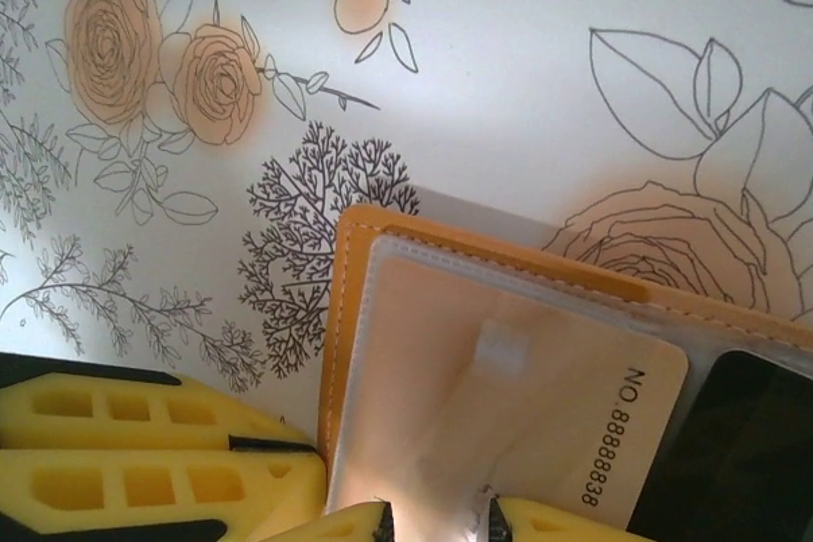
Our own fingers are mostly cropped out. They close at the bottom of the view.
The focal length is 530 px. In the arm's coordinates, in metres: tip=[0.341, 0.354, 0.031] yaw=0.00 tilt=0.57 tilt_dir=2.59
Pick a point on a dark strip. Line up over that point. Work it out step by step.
Dark strip: pixel (735, 459)
Spot straight below the gripper: (459, 506)
Error right in the image ≈ 0.045 m
Error up in the image ≈ 0.018 m
Image right, in the arm's axes = (cos(yaw), sin(yaw)) = (cos(0.00), sin(0.00)) = (1.000, 0.000)
Image up, in the arm's axes = (-sin(yaw), cos(yaw)) = (0.000, 1.000)
Move = error right * image right + error up * image up = 0.045 * (1.000, 0.000) + 0.018 * (0.000, 1.000) = (0.045, 0.018) m
New position = tip + move = (0.341, 0.354) + (0.045, 0.018) = (0.386, 0.372) m
Distance to move = sqrt(0.045^2 + 0.018^2) = 0.048 m
Lined up to begin with (within 0.02 m)? 0.048 >= 0.02, so no
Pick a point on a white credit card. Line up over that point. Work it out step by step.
White credit card: pixel (541, 405)
Spot straight below the gripper: (459, 506)
Error right in the image ≈ 0.016 m
Error up in the image ≈ 0.023 m
Image right, in the arm's axes = (cos(yaw), sin(yaw)) = (cos(0.00), sin(0.00)) = (1.000, 0.000)
Image up, in the arm's axes = (-sin(yaw), cos(yaw)) = (0.000, 1.000)
Move = error right * image right + error up * image up = 0.016 * (1.000, 0.000) + 0.023 * (0.000, 1.000) = (0.016, 0.023) m
New position = tip + move = (0.341, 0.354) + (0.016, 0.023) = (0.357, 0.377) m
Distance to move = sqrt(0.016^2 + 0.023^2) = 0.028 m
Lined up to begin with (within 0.02 m)? 0.028 >= 0.02, so no
